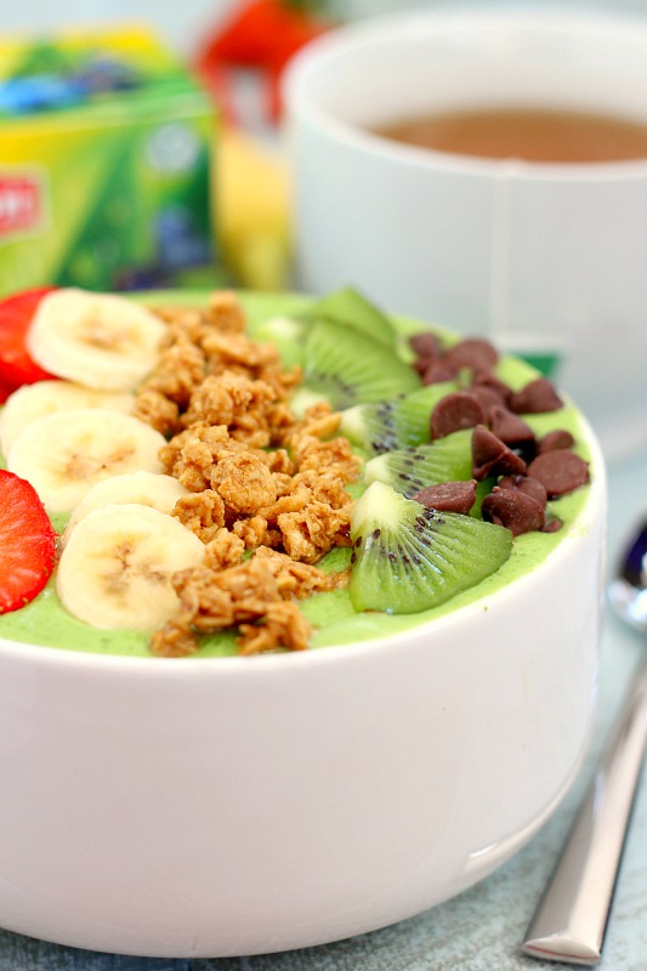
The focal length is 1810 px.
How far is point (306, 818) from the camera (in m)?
0.315
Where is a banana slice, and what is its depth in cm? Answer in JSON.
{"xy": [81, 453], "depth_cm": 36.3}
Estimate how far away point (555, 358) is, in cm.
47.2
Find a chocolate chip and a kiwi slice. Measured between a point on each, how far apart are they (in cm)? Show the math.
Chocolate chip: at (448, 497), depth ≈ 34.7 cm
Kiwi slice: at (416, 552), depth ≈ 33.5 cm
Gap across the image ≈ 1.2 cm
Depth gap = 34.7 − 33.5 = 1.2 cm
Total distance = √(gap across the image² + depth gap²) = √(1.2² + 1.2²) = 1.7 cm
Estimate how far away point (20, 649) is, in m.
0.308
